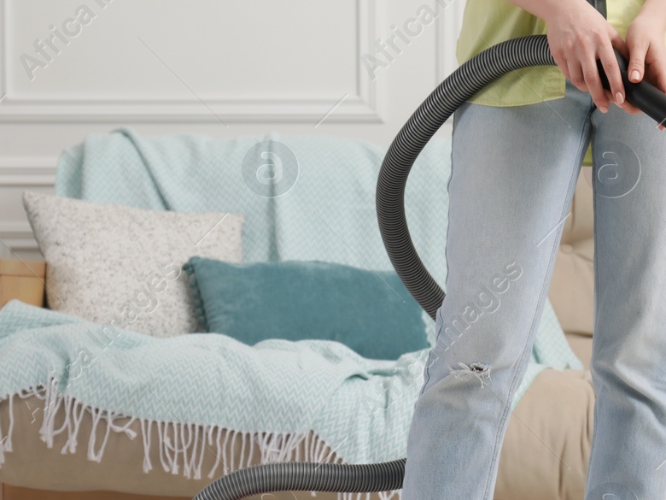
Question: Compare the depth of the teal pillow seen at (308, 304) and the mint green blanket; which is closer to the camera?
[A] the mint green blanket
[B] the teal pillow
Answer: A

